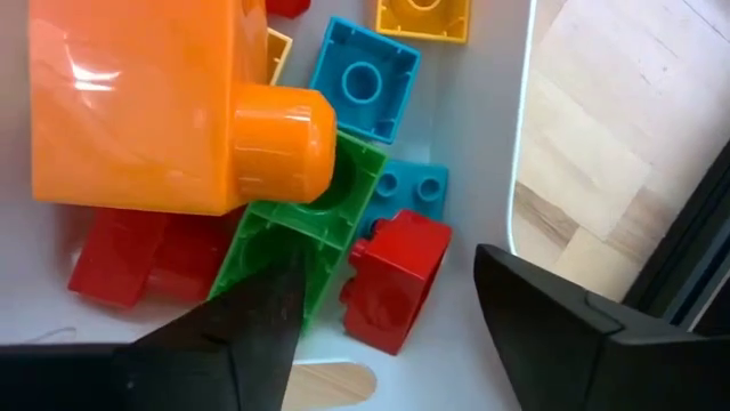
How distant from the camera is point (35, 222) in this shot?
0.437 feet

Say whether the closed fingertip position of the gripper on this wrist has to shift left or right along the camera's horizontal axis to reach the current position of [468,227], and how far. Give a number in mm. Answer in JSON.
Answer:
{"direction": "right", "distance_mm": 25}

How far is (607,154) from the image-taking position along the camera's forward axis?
178 millimetres

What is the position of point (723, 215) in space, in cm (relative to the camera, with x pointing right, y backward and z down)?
(17.7, -18.0, 0.6)

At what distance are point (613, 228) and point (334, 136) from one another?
0.17 meters

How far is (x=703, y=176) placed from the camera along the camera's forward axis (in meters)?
0.19

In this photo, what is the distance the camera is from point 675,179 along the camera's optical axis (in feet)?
0.62

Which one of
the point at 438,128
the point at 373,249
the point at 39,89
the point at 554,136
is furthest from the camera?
the point at 554,136

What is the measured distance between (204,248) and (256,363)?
2.36 inches

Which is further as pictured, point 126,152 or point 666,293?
point 666,293

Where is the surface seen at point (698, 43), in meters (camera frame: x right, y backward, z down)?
(0.161, -0.177, -0.077)

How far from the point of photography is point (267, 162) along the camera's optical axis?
3.15 inches

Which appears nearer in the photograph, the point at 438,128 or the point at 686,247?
the point at 438,128

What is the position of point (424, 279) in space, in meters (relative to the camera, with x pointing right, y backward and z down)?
(0.019, -0.114, 0.023)

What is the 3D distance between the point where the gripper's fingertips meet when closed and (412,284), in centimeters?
1.0

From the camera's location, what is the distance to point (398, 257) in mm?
117

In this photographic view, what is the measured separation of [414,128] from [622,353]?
109 mm

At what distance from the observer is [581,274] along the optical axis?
0.614 ft

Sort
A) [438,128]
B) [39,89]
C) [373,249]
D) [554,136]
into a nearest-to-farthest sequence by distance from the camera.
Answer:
[39,89], [373,249], [438,128], [554,136]

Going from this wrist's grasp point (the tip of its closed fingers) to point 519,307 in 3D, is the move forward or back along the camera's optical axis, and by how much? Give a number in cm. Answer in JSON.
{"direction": "back", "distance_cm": 2.1}

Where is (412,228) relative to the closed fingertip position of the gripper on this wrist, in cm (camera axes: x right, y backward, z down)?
(0.6, -1.8, -1.0)

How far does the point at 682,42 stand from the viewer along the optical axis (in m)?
0.17

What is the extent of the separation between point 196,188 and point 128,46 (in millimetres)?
30

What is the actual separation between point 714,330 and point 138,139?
270 millimetres

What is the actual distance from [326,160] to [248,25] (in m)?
0.04

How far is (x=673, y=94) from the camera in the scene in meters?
0.18
